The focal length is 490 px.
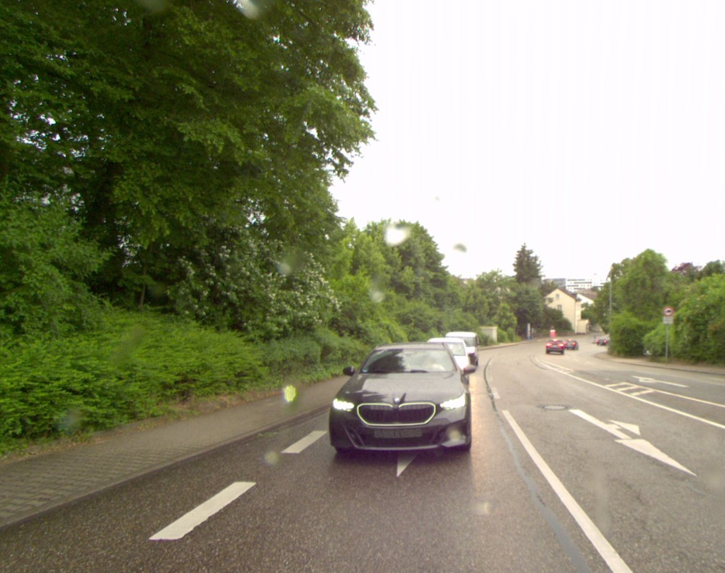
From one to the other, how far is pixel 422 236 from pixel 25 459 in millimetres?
59436

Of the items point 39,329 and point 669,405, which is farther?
point 669,405

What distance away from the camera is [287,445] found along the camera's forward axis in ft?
26.0

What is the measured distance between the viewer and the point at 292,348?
47.5 ft

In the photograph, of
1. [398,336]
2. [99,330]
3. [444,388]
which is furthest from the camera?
[398,336]

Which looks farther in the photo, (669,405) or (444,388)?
(669,405)

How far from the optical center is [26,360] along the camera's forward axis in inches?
269

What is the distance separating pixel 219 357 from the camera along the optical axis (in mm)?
10796

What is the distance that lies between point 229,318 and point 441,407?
9.11m

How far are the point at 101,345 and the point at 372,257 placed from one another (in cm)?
3202

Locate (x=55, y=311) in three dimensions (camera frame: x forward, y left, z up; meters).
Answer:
(7.94, 4.31, -0.43)

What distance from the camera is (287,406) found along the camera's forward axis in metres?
11.2

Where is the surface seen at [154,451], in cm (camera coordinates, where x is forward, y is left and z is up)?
(739, 291, -240)

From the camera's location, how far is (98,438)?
25.4ft

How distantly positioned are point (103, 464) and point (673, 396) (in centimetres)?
1299

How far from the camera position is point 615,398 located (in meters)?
11.8

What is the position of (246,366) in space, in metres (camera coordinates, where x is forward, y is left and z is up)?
(11.58, 2.51, -1.87)

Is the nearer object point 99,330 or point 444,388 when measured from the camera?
point 444,388

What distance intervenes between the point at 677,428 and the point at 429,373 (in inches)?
178

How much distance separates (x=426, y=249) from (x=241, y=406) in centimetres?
5381

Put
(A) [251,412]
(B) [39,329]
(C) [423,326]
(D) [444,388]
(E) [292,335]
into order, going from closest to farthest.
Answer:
1. (D) [444,388]
2. (B) [39,329]
3. (A) [251,412]
4. (E) [292,335]
5. (C) [423,326]

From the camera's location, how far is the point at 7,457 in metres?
6.63

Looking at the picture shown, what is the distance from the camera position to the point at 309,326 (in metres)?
15.7
